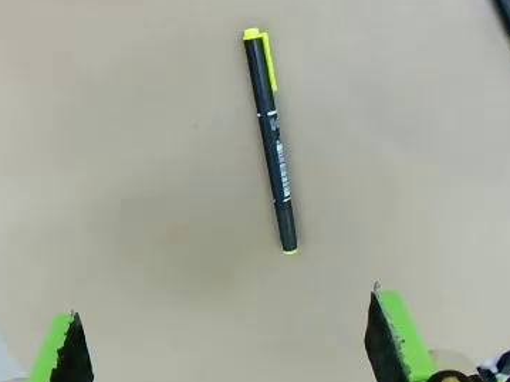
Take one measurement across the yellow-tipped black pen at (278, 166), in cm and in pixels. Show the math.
Physical size ≈ 13.2 cm
Endpoints: (253, 29), (295, 251)
Size in the image = √((295 − 253)² + (251 − 29)²) = 226 px
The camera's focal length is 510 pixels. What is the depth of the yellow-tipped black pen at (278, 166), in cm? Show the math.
Distance = focal length × physical size ÷ size in the image = 510 × 13.2 ÷ 226 = 29.8 cm
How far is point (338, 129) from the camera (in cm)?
28.8
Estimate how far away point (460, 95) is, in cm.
27.2
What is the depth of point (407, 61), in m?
0.273
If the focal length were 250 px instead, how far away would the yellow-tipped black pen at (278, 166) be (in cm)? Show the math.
Distance = focal length × physical size ÷ size in the image = 250 × 13.2 ÷ 226 = 14.6 cm
